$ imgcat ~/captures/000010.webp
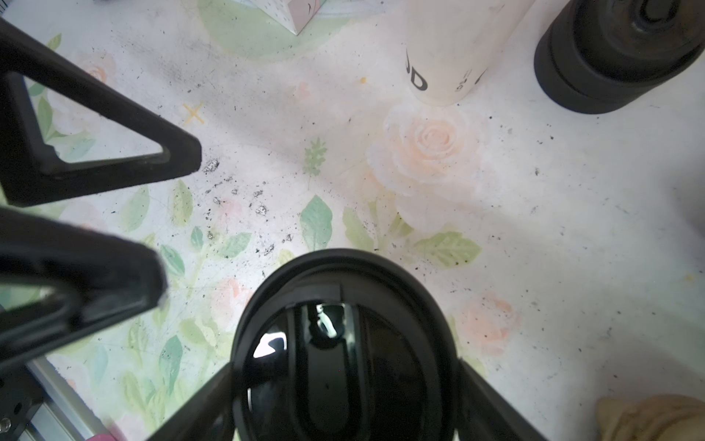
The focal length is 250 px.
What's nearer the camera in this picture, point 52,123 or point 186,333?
point 186,333
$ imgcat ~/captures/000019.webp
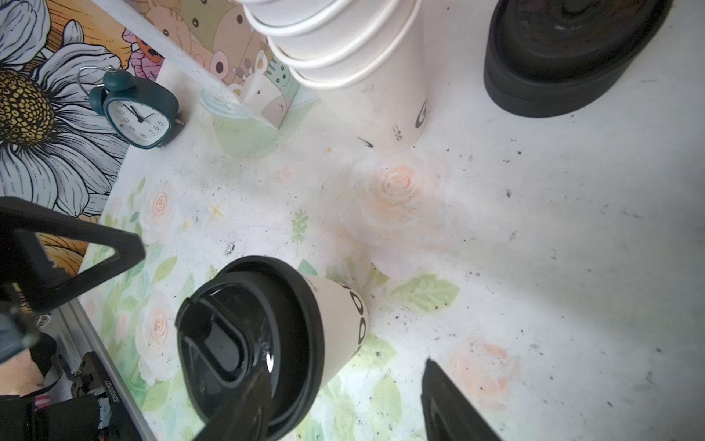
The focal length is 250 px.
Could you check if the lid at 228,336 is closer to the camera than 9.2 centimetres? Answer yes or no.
no
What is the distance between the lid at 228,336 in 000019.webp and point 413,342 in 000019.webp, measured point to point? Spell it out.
fourteen centimetres
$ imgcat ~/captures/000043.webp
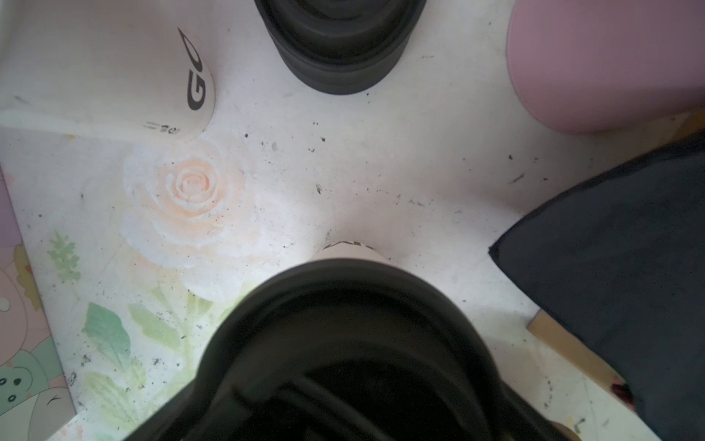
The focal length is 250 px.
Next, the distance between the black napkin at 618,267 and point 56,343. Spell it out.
thirty-seven centimetres
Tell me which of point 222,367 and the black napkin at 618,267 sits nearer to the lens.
point 222,367
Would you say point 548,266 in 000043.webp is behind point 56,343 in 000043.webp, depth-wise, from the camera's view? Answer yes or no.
no
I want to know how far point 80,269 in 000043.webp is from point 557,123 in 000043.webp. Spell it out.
thirty-five centimetres
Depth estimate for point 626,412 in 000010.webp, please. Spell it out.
fifteen centimetres
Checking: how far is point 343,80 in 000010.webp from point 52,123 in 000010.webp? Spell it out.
thirty-three centimetres
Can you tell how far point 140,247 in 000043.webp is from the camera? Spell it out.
eighteen centimetres
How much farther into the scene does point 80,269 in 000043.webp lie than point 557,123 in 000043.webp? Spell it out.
three centimetres
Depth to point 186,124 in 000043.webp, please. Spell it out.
fifteen centimetres
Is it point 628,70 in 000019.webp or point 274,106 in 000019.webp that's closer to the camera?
point 628,70 in 000019.webp
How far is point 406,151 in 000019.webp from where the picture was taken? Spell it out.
twenty-two centimetres
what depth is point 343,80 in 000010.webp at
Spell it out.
twenty-four centimetres
